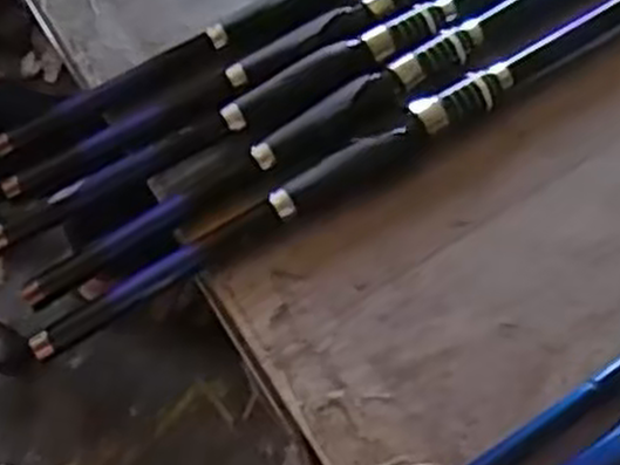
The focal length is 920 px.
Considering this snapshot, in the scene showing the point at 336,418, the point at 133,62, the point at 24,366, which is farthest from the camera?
the point at 24,366

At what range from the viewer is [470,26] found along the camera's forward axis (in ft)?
2.125

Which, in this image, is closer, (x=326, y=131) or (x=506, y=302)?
(x=506, y=302)

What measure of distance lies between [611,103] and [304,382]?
0.926ft

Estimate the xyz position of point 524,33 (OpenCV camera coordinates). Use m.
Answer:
(0.153, -0.142, 0.643)

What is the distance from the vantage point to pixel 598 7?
64.9 centimetres

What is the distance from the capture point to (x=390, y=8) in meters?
0.659

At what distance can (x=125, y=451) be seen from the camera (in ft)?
4.453

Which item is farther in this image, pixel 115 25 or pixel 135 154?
pixel 115 25

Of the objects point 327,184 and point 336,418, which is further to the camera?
point 327,184

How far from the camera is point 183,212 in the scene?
625 mm

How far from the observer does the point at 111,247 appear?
1.983ft

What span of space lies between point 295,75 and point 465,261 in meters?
0.178

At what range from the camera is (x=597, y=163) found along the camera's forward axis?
0.603 metres

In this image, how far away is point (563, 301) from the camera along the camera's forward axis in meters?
0.555

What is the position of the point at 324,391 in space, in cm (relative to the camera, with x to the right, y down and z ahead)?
(0.9, 9.4, 55.3)

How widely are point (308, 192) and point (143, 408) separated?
861mm

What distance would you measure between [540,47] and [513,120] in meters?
0.061

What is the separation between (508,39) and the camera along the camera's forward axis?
2.104ft

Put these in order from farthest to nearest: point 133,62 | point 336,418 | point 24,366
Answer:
1. point 24,366
2. point 133,62
3. point 336,418

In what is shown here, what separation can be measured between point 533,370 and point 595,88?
0.699 ft

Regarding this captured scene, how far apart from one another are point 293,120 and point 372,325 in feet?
0.498

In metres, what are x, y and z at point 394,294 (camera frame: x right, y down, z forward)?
(0.053, 0.039, 0.578)
